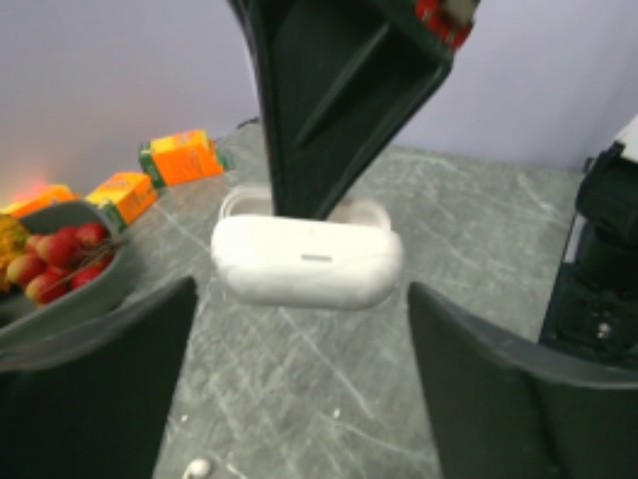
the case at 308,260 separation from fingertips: 2.7 centimetres
